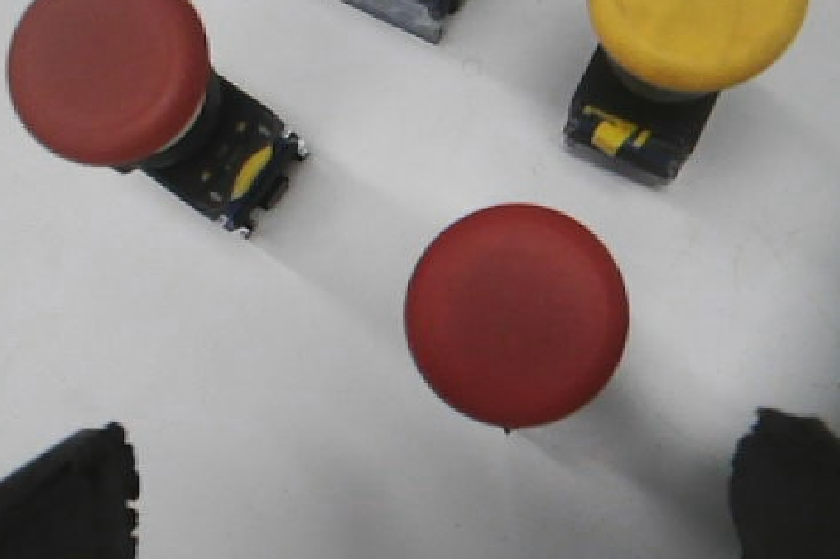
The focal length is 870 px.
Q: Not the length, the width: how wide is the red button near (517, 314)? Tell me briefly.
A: About 3.8 centimeters.
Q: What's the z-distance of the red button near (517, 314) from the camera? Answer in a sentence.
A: Its depth is about 14.7 centimeters.
